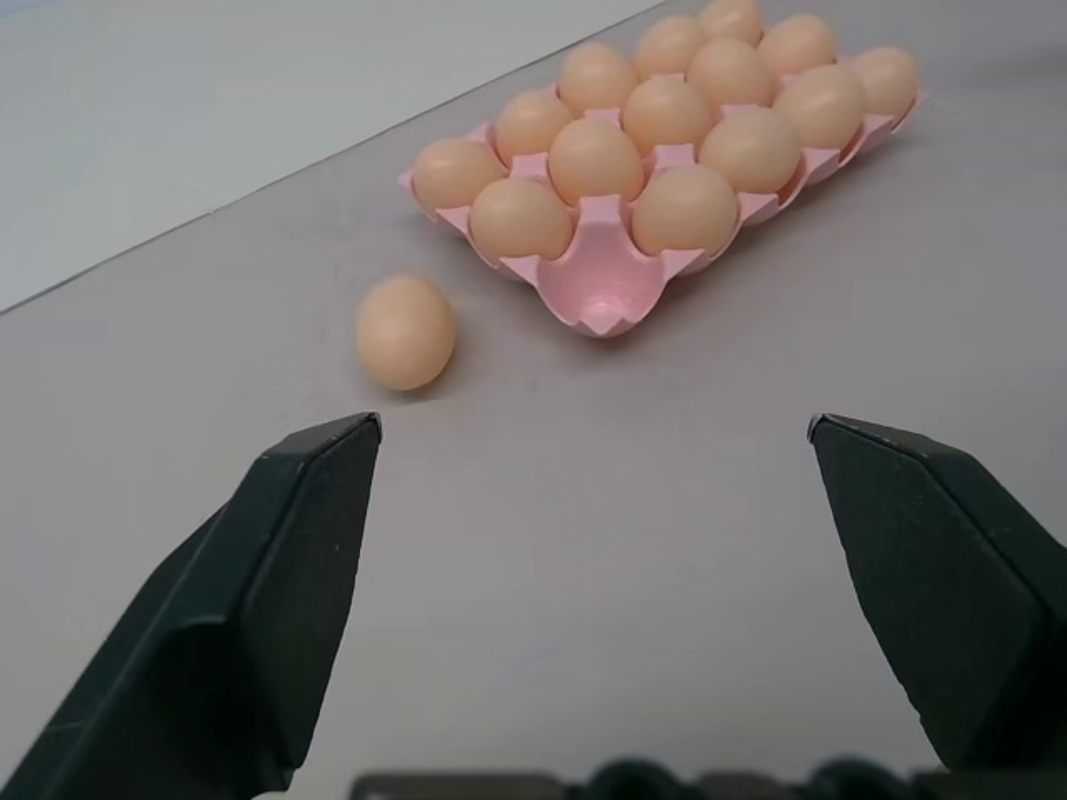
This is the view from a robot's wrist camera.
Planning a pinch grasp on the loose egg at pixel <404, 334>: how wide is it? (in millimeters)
Looks like 37 mm.
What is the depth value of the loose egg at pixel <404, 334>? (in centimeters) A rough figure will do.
23 cm.
